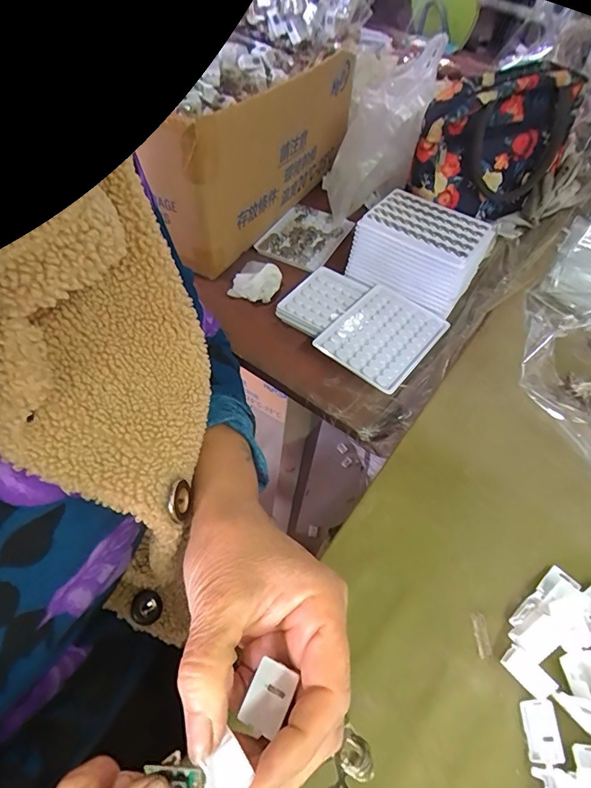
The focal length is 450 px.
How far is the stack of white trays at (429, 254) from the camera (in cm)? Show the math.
Edges: (357, 223), (475, 275)
Real size ≈ 14.7 cm
Size in pixels = √((475 - 357)² + (275 - 223)²) = 129 px
Depth = focal length × real size / size in pixels = 450 × 14.7 / 129 = 51.3 cm
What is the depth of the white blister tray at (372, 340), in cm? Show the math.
Edges: (312, 344), (449, 324)
Real size ≈ 14.2 cm
Size in pixels = √((449 - 312)² + (344 - 324)²) = 138 px
Depth = focal length × real size / size in pixels = 450 × 14.2 / 138 = 46.3 cm
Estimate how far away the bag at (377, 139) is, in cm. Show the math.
Edges: (443, 35), (336, 220)
Real size ≈ 26.6 cm
Size in pixels = √((443 - 336)² + (220 - 35)²) = 214 px
Depth = focal length × real size / size in pixels = 450 × 26.6 / 214 = 55.9 cm
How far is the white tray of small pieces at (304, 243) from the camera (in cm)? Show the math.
Edges: (253, 247), (354, 223)
Real size ≈ 13.7 cm
Size in pixels = √((354 - 253)² + (247 - 223)²) = 104 px
Depth = focal length × real size / size in pixels = 450 × 13.7 / 104 = 59.3 cm
